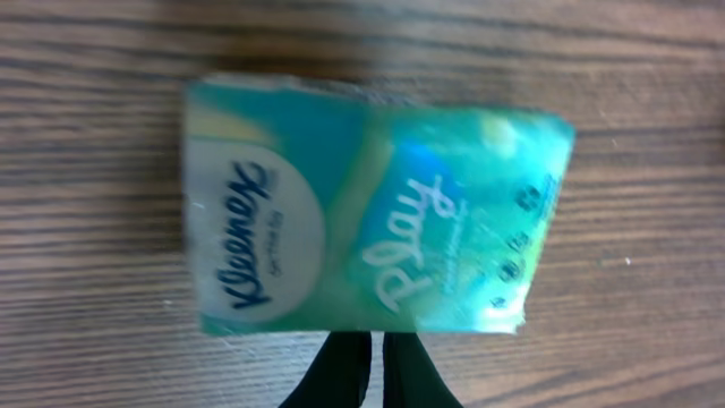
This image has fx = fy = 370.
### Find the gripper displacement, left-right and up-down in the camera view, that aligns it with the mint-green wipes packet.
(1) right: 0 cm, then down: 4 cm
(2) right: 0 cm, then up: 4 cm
2

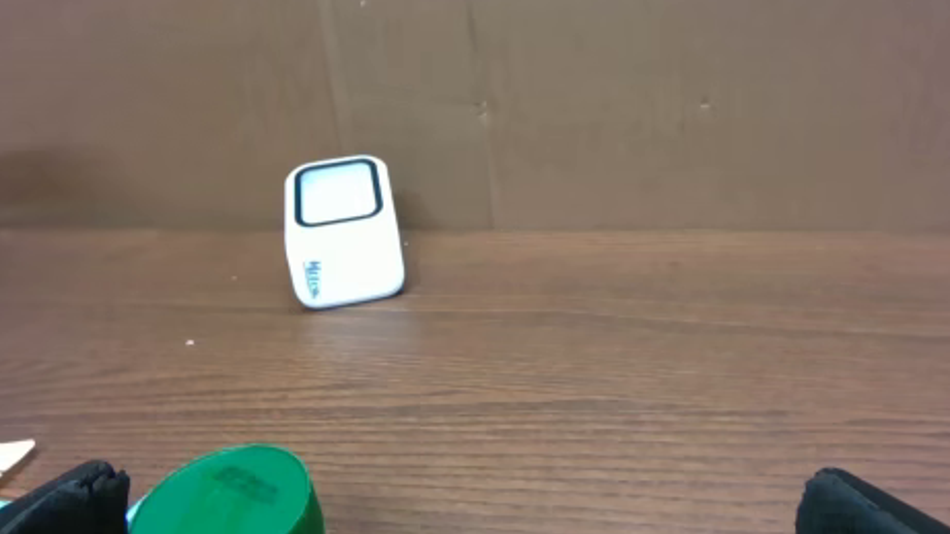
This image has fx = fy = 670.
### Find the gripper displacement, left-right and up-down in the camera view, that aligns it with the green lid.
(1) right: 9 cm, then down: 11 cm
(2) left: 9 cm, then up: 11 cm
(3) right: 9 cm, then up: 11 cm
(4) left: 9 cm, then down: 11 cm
4

